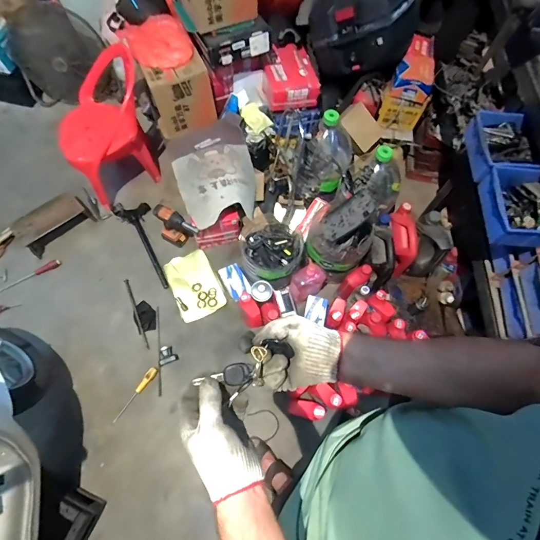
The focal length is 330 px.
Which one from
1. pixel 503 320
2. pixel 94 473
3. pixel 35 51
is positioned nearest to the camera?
pixel 503 320

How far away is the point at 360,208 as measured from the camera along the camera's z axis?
1229 mm

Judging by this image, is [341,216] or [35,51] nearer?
[341,216]

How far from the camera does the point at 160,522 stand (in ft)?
3.869

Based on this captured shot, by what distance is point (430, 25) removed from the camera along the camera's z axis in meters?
1.712

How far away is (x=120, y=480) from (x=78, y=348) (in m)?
0.545

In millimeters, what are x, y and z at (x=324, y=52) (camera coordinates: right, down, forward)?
(251, -1010, 1545)

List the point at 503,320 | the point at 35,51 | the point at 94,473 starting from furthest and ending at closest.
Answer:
the point at 35,51 > the point at 94,473 > the point at 503,320

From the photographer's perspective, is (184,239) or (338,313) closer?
(338,313)

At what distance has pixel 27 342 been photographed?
1.296 m

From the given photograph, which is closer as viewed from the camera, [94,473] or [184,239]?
[94,473]

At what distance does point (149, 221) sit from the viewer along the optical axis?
1.712 metres

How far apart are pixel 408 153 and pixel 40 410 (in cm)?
210.6

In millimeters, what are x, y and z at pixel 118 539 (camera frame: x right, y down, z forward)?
(-530, 940, 1163)

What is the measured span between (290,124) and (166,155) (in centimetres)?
67.8

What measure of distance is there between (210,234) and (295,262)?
43.8 cm

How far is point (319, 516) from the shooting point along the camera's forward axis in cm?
39.1

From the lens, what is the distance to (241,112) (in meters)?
1.556

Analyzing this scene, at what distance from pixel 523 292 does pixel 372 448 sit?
90.4cm

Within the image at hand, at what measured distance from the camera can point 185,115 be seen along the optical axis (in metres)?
1.574

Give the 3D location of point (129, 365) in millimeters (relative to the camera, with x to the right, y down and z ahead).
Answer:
(-596, 405, 1409)

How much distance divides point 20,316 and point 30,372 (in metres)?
0.384

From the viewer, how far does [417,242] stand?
143.4 centimetres
